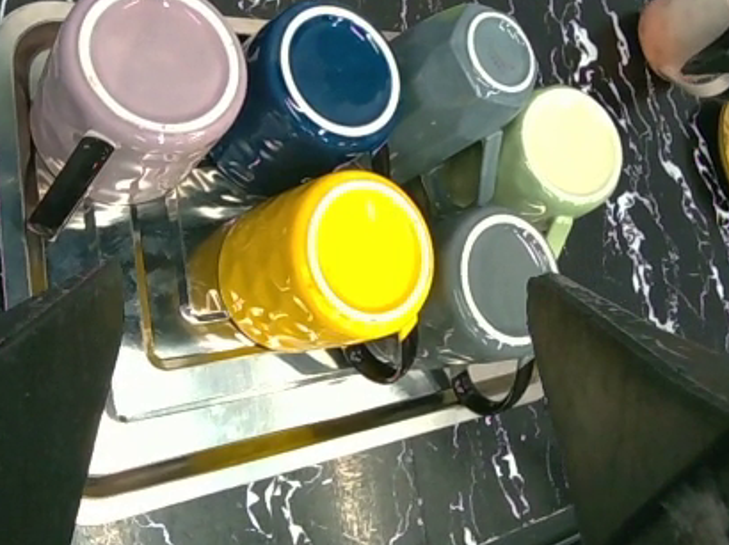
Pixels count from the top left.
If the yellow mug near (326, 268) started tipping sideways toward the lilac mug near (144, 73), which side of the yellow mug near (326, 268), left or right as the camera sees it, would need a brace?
left

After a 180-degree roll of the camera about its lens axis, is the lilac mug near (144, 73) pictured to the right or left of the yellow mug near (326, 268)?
right

